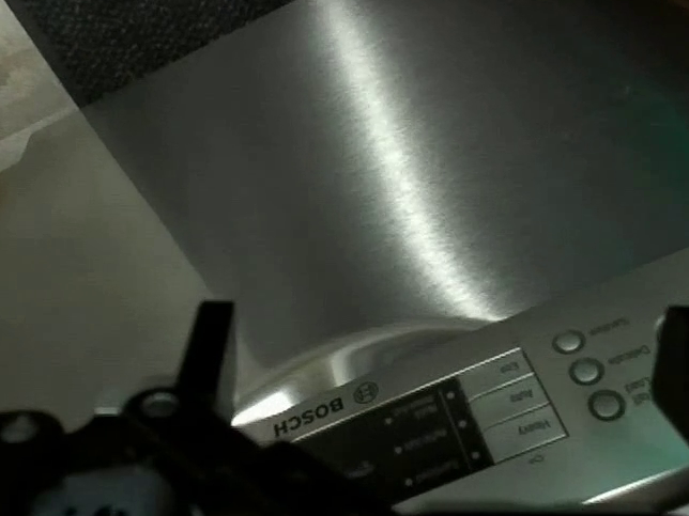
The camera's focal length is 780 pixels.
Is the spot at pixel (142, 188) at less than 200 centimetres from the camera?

yes

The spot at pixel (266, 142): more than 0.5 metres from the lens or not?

yes

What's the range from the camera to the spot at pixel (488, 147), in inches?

19.5 inches

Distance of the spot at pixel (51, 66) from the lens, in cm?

95.9 centimetres

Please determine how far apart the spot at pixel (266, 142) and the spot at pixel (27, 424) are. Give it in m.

0.540 metres

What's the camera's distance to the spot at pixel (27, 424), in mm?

105 millimetres

